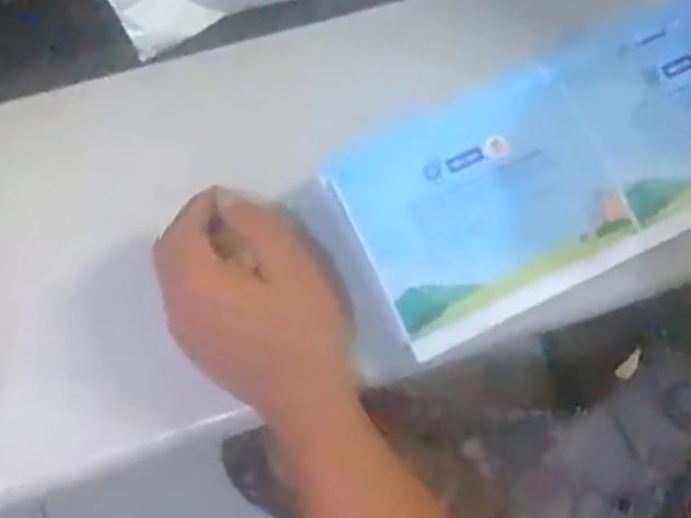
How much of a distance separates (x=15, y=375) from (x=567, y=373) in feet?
1.144

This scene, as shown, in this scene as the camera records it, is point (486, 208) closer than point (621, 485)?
Yes

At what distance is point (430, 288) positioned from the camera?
1.513ft

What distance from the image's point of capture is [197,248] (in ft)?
1.455

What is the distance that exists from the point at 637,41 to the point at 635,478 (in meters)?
0.282

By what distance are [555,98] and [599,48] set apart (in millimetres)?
48

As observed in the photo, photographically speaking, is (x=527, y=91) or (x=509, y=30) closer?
(x=527, y=91)

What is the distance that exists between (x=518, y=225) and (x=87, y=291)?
248 millimetres

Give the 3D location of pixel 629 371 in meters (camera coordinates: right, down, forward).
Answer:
(0.196, 0.078, 0.554)

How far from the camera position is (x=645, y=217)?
466 mm

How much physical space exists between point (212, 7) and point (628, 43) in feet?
1.003

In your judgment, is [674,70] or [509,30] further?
[509,30]

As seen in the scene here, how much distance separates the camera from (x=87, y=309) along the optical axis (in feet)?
1.580

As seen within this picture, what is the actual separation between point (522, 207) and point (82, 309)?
0.842 feet

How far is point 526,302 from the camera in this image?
1.518 feet

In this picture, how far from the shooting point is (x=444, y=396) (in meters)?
0.585

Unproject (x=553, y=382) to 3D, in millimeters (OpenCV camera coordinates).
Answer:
(146, 87, 569)

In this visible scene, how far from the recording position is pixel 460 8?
0.560m

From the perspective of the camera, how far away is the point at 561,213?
18.35 inches

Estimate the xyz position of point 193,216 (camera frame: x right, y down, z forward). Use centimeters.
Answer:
(-8.2, -2.3, 45.5)

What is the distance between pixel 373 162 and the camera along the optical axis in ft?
1.553
